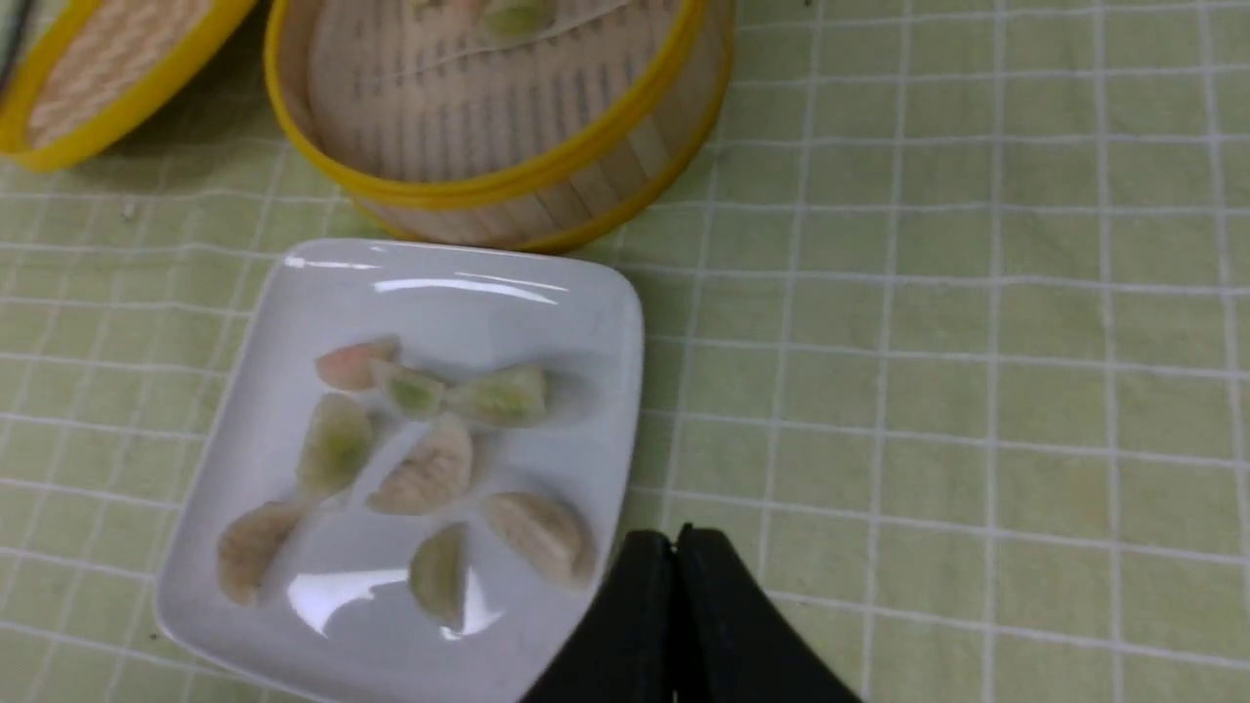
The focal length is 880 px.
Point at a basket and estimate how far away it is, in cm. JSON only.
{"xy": [527, 182], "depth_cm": 43.1}
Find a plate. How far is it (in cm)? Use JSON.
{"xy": [488, 310], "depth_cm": 47.6}
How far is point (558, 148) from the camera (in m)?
0.427
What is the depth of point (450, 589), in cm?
41.7
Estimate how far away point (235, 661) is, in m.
0.433
